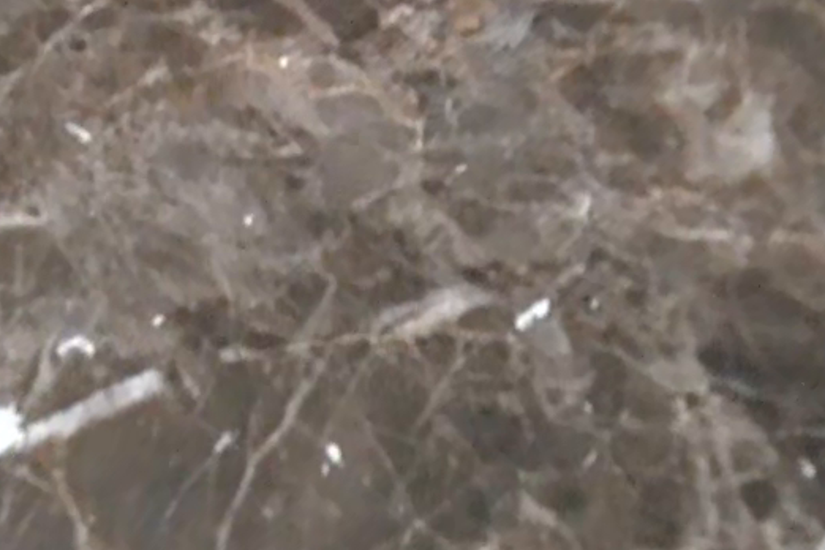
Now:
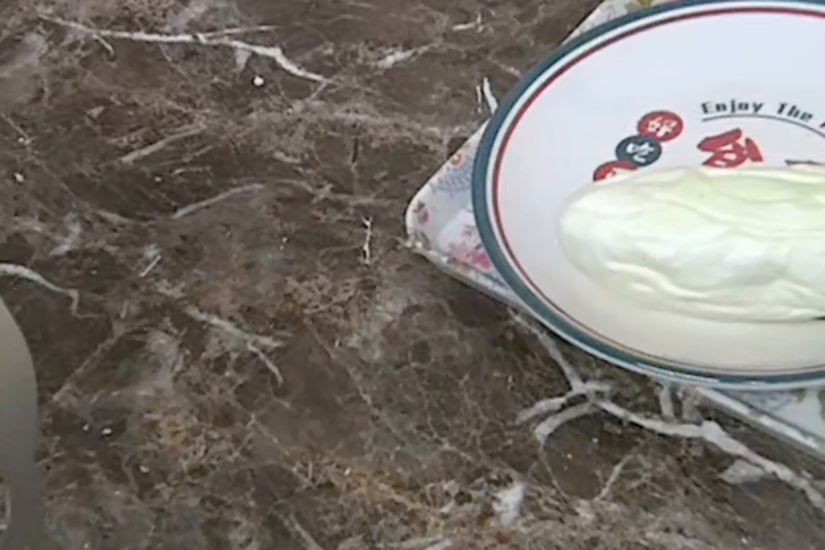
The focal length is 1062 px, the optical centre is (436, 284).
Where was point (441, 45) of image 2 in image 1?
out of view
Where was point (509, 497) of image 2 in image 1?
out of view
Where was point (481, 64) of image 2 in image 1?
out of view
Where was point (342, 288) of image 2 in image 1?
out of view
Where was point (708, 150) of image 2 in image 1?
out of view
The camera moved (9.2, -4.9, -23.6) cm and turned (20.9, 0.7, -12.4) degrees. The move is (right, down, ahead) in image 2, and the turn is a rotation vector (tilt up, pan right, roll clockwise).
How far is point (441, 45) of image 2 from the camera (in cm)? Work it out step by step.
Match in image 1: out of view, so can't triangulate
Depth ≈ 51.4 cm
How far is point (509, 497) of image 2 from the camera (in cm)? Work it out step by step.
Match in image 1: out of view, so can't triangulate
Depth ≈ 34.5 cm
